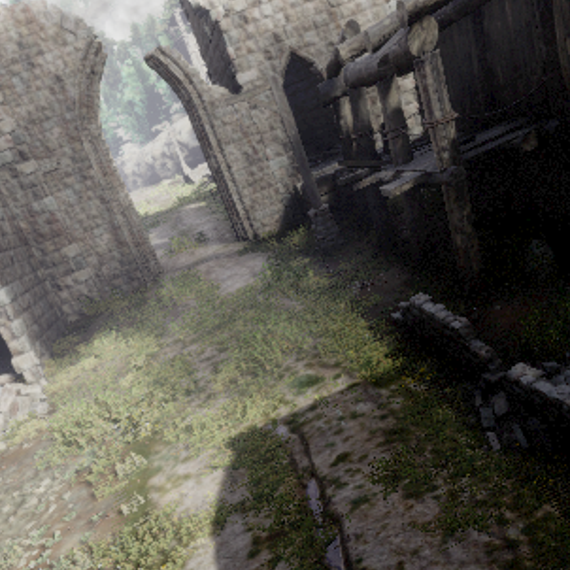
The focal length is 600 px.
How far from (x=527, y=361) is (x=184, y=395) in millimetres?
6111

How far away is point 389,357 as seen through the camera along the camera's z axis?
1003cm

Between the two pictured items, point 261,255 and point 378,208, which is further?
point 261,255

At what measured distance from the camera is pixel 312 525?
21.4 ft

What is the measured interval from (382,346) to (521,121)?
4.84m

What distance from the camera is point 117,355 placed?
1526cm

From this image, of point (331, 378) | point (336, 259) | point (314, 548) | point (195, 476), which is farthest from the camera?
point (336, 259)

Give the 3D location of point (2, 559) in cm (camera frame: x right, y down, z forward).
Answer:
(-405, 396, 827)

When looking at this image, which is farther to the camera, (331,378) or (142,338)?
(142,338)

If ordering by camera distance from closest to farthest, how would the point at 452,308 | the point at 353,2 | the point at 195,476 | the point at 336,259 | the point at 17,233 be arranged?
the point at 195,476, the point at 452,308, the point at 336,259, the point at 17,233, the point at 353,2

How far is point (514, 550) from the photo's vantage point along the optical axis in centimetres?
525

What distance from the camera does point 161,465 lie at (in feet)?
30.0

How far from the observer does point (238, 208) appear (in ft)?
69.7

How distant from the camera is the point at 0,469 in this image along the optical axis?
445 inches

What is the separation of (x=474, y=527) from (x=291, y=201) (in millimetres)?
16925

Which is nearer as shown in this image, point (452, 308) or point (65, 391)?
point (452, 308)

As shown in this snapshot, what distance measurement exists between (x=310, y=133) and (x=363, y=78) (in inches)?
564

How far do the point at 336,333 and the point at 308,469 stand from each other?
4014 mm

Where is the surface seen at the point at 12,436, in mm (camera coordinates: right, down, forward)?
(-5847, 3297, 12646)

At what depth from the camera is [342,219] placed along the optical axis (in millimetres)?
19724

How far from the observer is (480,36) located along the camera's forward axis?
40.7ft

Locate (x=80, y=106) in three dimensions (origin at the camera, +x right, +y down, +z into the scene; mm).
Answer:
(-6510, -5545, 19875)

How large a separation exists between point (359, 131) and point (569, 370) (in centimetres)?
885
